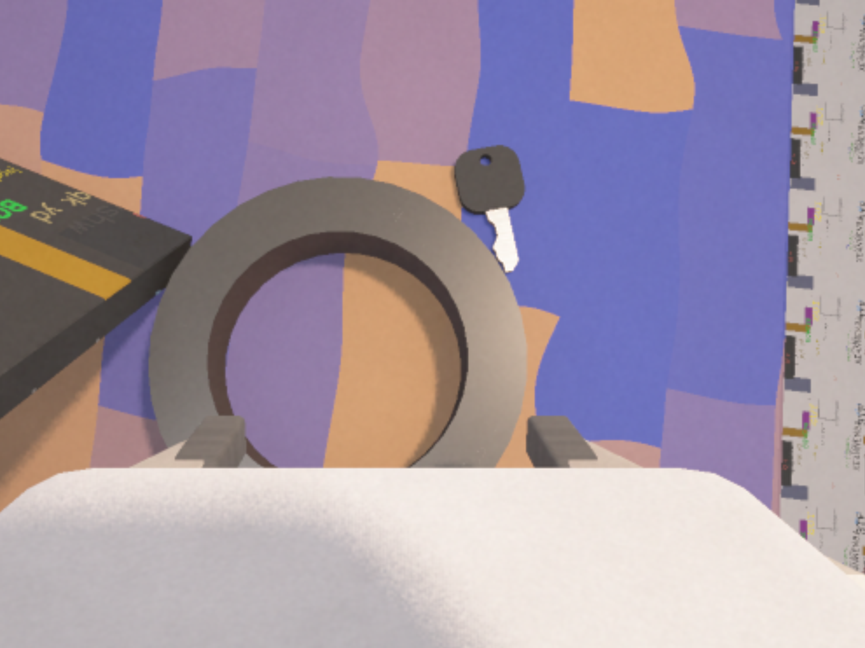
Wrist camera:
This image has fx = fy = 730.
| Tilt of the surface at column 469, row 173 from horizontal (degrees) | 0 |
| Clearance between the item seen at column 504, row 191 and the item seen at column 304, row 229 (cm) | 0.6 |
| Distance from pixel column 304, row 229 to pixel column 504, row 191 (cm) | 6.9 |
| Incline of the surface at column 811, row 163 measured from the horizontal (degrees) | 0 |
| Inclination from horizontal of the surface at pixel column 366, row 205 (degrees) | 0 |
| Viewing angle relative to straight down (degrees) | 11 |
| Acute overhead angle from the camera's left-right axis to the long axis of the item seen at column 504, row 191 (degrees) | 79 |
